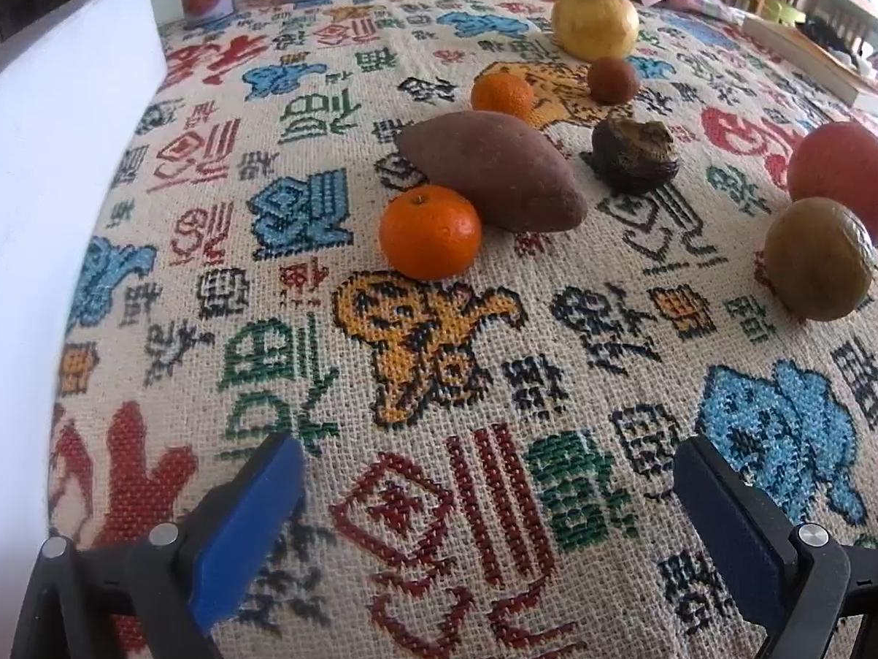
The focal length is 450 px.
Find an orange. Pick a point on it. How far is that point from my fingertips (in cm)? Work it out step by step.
Where the fingertips would meet: at (486, 427), depth ~ 13.1 cm
Orange: at (430, 229), depth ~ 13.8 cm
Forward = object depth - fingertip depth = 13.8 - 13.1 = 0.7 cm
Right of the fingertips ~ -1.8 cm
Down from the fingertips ~ -6.0 cm
Straight-line distance = sqrt(forward**2 + right**2 + down**2) = sqrt(0.7**2 + (-1.8)**2 + (-6.0)**2) = 6.3 cm
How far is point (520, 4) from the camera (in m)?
0.379
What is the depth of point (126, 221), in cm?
16.2
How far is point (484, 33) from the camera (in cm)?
30.7
